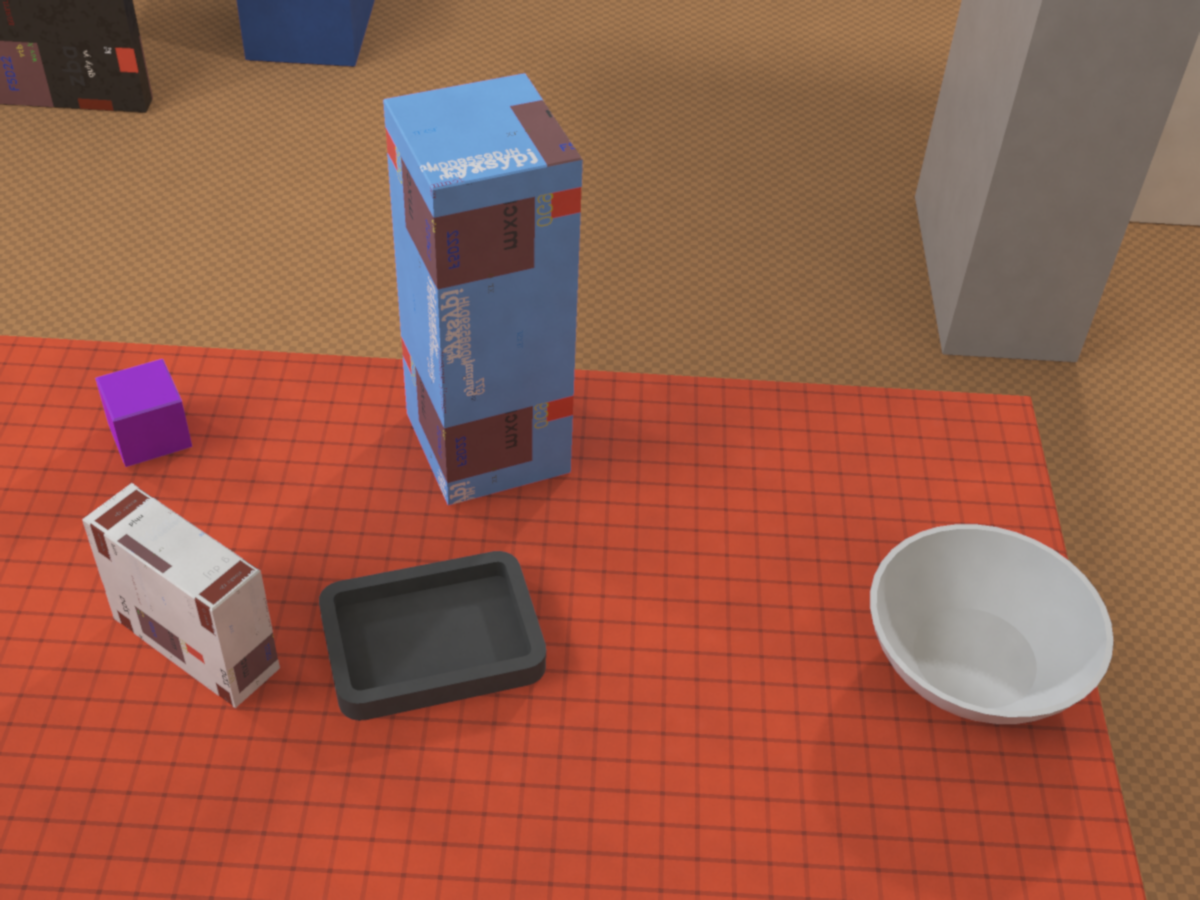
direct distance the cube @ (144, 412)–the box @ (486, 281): 0.21 meters
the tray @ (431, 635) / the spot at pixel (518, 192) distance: 0.22 meters
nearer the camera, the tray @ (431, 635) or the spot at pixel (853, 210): the tray @ (431, 635)
